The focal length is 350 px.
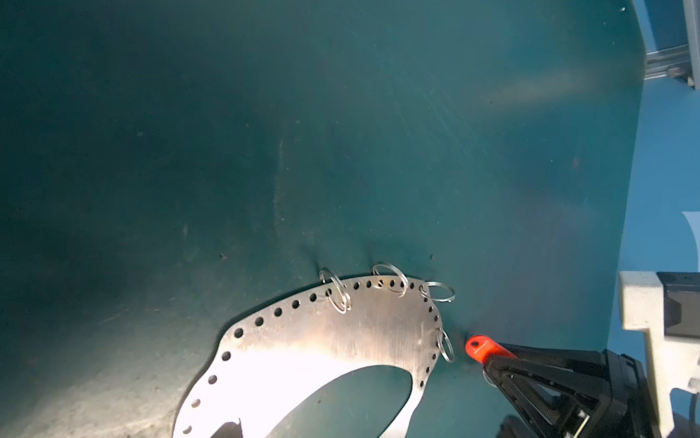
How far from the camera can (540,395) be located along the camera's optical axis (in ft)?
0.77

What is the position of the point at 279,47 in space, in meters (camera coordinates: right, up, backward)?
(-0.030, 0.068, -0.156)

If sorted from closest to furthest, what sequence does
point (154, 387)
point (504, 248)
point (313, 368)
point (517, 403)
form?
1. point (154, 387)
2. point (313, 368)
3. point (517, 403)
4. point (504, 248)

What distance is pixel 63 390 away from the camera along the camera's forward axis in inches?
4.54

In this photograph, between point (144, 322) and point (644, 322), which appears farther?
point (644, 322)

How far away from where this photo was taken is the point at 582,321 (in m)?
0.47

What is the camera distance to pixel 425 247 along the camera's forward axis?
0.23m

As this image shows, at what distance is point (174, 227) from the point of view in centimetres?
13.4

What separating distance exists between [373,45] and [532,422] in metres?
0.26

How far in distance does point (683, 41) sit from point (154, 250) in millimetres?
813

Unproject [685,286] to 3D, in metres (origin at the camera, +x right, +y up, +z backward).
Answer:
(0.183, -0.034, -0.179)

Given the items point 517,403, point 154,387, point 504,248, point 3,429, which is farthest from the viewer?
point 504,248

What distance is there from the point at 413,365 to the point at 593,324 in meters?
0.44

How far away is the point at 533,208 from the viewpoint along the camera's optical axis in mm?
340

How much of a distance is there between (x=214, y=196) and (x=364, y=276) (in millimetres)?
90

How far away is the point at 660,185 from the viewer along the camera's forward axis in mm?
586

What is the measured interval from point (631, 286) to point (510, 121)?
6.16 inches

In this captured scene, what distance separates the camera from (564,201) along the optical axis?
39.3 centimetres

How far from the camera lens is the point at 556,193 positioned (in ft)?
1.23

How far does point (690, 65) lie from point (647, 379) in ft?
2.07

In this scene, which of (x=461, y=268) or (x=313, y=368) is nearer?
(x=313, y=368)

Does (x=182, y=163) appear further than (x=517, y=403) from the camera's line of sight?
No

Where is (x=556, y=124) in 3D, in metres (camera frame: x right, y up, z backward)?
(0.220, 0.092, -0.362)
